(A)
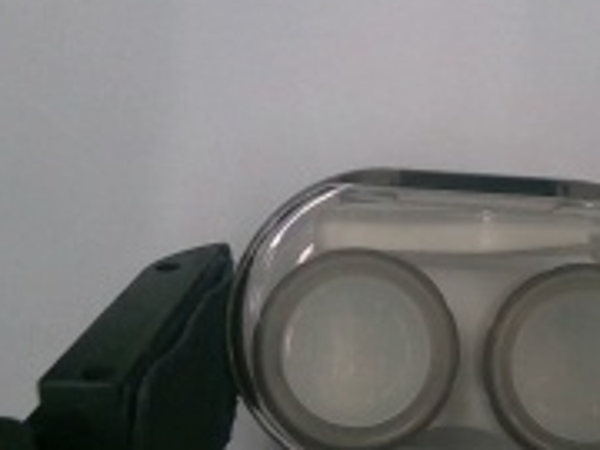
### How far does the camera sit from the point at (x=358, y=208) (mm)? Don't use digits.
eighty-nine millimetres

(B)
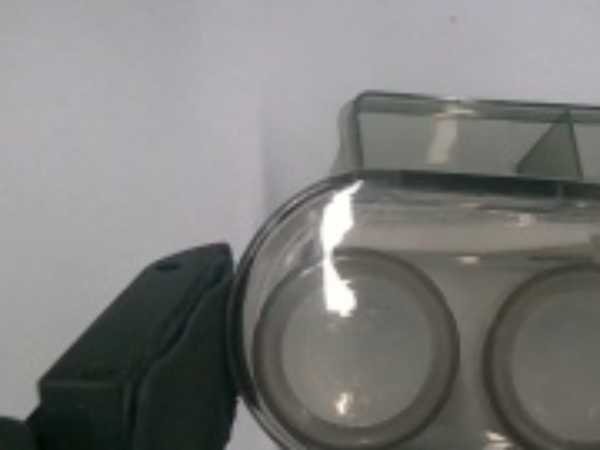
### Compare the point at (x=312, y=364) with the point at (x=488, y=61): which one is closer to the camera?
the point at (x=312, y=364)

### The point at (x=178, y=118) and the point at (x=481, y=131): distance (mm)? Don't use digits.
ninety-three millimetres

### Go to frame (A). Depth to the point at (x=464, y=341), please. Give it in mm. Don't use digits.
eighty-three millimetres

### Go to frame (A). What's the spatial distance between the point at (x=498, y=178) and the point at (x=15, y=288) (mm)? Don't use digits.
ninety millimetres

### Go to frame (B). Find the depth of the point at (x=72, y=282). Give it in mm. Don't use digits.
two hundred seven millimetres

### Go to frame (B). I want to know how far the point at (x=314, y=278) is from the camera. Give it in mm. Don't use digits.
eighty-six millimetres

